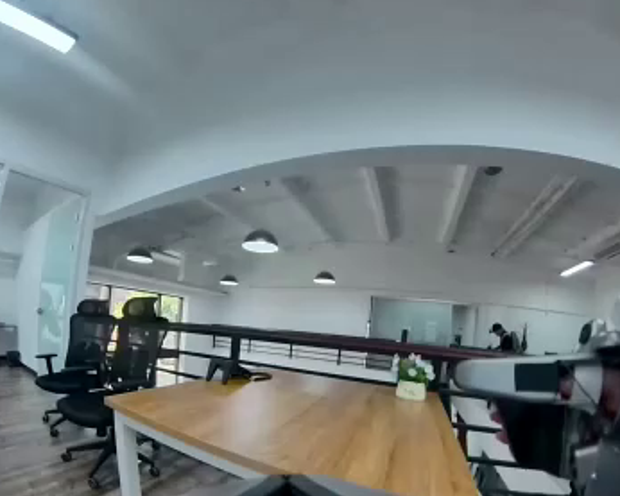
Does the spot at pixel 443,464 lie farther from the camera than the worktop @ 307,419? Return a boolean. false
Which one is deeper in the image, the spot at pixel 443,187 or the spot at pixel 276,94? the spot at pixel 443,187
which one closer to camera, the spot at pixel 178,128 or the spot at pixel 228,369? the spot at pixel 228,369
